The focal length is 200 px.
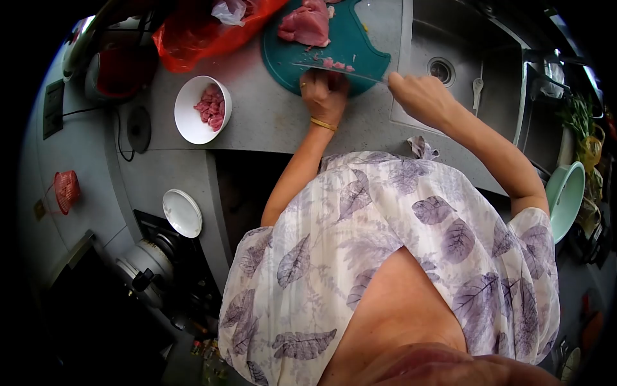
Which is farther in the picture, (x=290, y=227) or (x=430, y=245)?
(x=290, y=227)

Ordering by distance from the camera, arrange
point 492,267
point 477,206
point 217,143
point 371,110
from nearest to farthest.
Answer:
point 492,267, point 477,206, point 371,110, point 217,143

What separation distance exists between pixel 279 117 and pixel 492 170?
422mm

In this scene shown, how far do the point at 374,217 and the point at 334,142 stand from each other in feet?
0.897

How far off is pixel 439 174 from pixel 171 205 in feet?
2.409

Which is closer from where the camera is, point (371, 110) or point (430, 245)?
point (430, 245)

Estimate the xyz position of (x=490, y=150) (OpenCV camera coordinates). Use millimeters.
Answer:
(237, -80, 196)

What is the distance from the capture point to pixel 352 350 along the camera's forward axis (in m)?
0.117

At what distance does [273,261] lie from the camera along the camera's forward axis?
18.9cm

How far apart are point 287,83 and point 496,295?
468 mm

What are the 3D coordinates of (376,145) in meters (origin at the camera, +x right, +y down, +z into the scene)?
(0.119, -0.133, 0.411)

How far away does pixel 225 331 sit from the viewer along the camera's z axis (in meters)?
0.155

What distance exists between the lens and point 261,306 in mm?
161

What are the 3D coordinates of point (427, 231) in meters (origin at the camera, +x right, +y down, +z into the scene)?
(0.102, 0.024, 0.171)

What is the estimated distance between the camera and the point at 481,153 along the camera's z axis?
208 mm

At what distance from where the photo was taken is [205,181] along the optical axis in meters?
0.498

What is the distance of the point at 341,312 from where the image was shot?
13.7 cm

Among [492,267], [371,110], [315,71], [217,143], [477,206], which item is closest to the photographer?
[492,267]

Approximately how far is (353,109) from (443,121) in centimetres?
20.6

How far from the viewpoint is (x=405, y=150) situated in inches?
16.21

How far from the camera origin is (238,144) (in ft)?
1.436

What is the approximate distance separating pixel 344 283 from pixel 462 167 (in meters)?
0.454

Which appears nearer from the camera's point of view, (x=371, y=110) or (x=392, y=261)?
(x=392, y=261)
